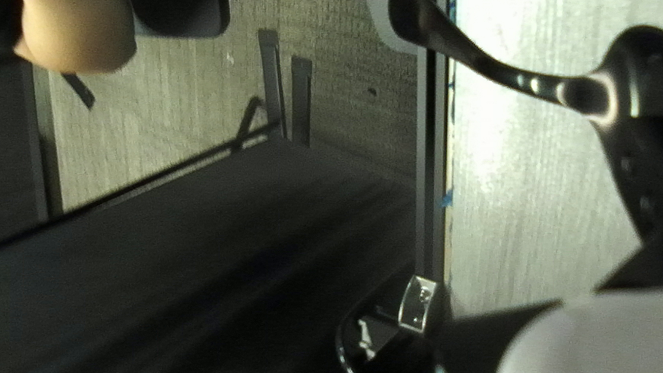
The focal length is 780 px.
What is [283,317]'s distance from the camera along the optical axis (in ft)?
3.917

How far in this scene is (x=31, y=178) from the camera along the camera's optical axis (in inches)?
88.64

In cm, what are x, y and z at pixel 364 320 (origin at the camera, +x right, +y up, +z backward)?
(2.3, -8.9, -53.9)

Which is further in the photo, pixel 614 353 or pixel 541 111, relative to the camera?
pixel 541 111

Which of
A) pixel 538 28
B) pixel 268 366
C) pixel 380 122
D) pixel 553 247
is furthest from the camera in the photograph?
pixel 380 122

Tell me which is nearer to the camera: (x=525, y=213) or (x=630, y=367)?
(x=630, y=367)

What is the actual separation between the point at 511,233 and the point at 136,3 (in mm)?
529

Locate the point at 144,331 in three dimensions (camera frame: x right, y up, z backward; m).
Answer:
(-0.262, -0.204, -1.166)

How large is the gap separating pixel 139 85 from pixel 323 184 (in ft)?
2.367

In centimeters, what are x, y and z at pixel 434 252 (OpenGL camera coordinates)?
(6.6, -4.1, -50.3)

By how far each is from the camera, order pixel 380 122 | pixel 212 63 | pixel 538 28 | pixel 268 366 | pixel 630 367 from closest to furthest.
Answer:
pixel 630 367 → pixel 538 28 → pixel 268 366 → pixel 380 122 → pixel 212 63

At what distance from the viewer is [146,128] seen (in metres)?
2.072

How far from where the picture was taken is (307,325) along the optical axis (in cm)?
117.8

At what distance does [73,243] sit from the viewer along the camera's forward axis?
135.6cm

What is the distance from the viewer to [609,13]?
37.3 centimetres

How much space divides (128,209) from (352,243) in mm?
415

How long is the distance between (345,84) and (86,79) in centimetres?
91.5

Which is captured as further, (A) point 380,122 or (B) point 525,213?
(A) point 380,122

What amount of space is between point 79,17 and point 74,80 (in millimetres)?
1606

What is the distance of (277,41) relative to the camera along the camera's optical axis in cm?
162.2

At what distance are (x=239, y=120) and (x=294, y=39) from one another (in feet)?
1.038

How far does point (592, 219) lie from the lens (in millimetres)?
422

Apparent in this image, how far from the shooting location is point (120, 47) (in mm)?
759
